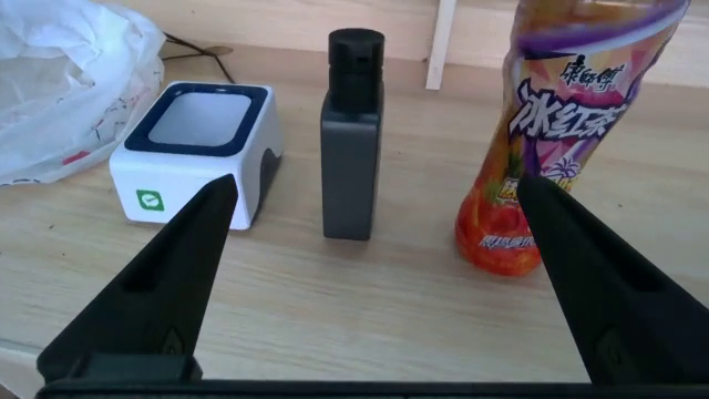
What distance separates the point at <268, 278> from the camera? 242 millimeters
In this image, which is closer: the tea bottle located at <554, 132> or the dark upright bottle located at <353, 144>? The tea bottle
Please determine how far apart the dark upright bottle located at <353, 144> and the tea bottle located at <554, 132> are. 101 millimeters
